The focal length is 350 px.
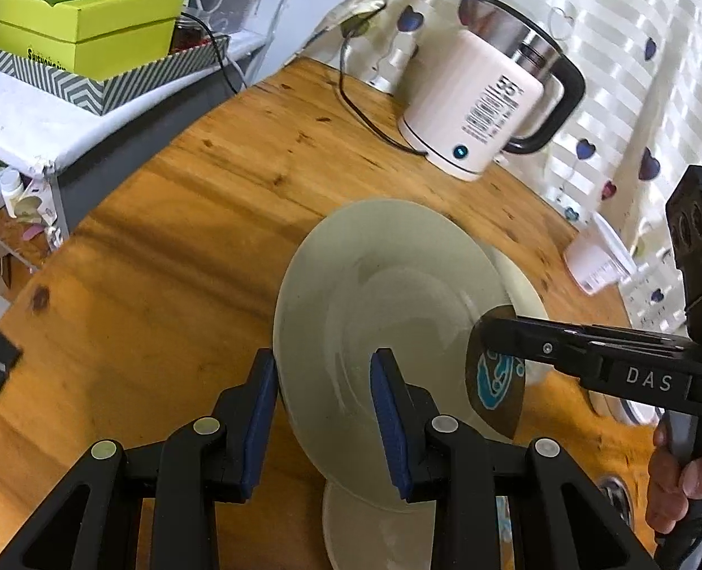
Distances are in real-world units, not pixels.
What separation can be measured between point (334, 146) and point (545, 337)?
28.3cm

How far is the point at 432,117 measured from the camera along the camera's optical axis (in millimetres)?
402

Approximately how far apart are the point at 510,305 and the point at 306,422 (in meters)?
0.138

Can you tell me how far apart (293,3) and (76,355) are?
626mm

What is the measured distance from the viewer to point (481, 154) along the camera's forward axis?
418mm

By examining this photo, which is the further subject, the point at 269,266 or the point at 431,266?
the point at 269,266

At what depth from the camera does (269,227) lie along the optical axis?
24.3 centimetres

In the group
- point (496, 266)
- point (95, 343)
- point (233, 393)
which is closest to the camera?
point (233, 393)

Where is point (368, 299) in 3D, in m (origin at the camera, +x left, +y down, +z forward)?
(-0.008, 0.006, 0.156)

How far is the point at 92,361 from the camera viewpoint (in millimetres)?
138

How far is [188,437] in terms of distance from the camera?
2.71 inches

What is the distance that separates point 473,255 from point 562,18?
46.5 centimetres

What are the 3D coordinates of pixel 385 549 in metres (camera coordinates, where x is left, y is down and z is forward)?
(-0.022, 0.143, 0.147)

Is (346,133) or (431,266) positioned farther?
(346,133)

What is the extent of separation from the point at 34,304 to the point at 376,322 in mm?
187

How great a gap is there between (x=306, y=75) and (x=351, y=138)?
167 millimetres

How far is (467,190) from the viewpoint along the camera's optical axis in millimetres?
434

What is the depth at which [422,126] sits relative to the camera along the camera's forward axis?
41.7 cm

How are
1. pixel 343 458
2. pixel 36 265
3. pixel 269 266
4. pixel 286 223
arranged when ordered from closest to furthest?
pixel 343 458 < pixel 269 266 < pixel 286 223 < pixel 36 265

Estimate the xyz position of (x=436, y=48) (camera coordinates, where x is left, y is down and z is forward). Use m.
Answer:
(-0.148, -0.382, 0.459)

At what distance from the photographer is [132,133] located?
298 millimetres

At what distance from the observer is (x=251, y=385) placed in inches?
3.76
